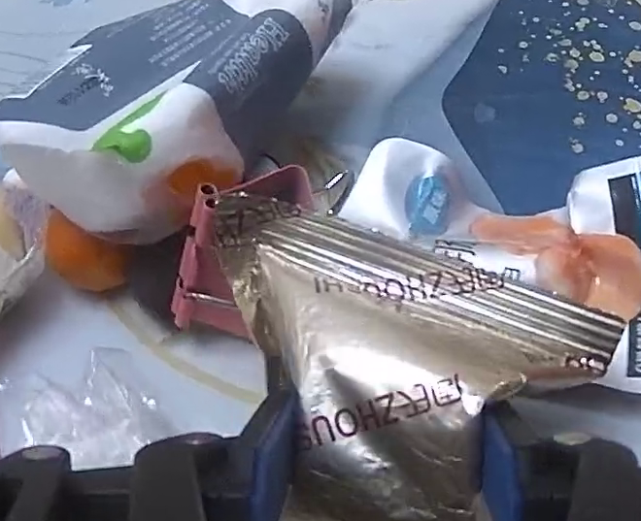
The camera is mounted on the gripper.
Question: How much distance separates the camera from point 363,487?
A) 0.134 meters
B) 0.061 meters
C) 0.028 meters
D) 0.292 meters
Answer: A) 0.134 meters

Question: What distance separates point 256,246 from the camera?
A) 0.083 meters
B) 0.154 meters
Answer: B) 0.154 meters

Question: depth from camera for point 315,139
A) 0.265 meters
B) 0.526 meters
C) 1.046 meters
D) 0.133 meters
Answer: A) 0.265 meters

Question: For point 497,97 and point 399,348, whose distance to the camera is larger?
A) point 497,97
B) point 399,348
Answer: A) point 497,97

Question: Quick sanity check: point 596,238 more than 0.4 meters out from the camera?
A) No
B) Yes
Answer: A) No

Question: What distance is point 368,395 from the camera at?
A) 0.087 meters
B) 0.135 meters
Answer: B) 0.135 meters

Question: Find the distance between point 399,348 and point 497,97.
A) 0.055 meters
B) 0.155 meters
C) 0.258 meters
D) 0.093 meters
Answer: B) 0.155 meters

